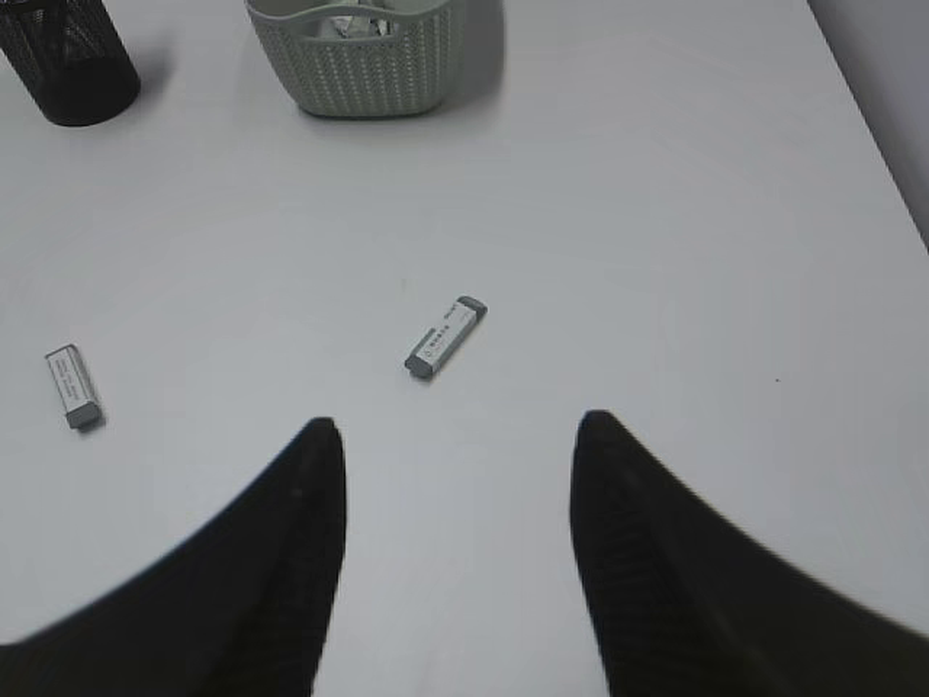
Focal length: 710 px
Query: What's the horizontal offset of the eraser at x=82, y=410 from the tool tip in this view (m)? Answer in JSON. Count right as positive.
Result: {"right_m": -0.201}
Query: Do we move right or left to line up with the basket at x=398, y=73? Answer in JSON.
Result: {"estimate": "left"}
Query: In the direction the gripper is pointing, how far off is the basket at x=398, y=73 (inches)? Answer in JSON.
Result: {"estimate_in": 16.5}
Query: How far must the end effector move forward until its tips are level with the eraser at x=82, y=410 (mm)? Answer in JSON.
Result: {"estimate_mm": 241}
